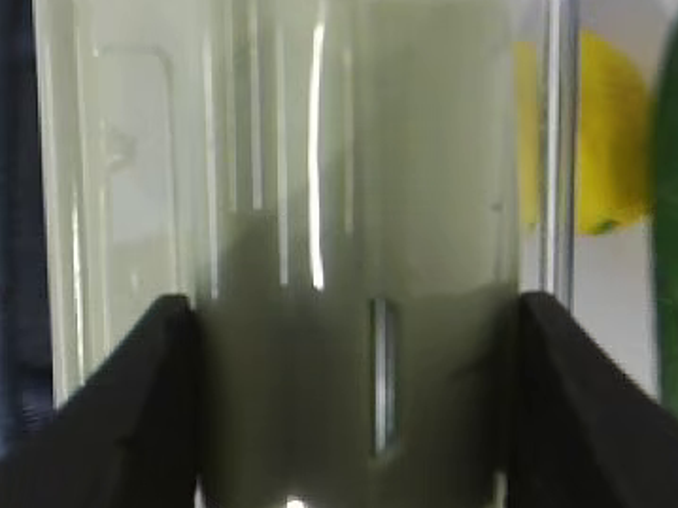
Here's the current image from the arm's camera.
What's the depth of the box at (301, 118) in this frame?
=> 4 inches
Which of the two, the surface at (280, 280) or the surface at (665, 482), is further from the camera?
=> the surface at (280, 280)
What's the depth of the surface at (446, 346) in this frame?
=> 4 inches
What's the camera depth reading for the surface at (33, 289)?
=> 12 inches
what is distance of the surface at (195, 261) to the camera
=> 4 inches
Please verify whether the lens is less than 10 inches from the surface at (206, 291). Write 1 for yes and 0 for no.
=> 1
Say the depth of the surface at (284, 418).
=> 4 inches
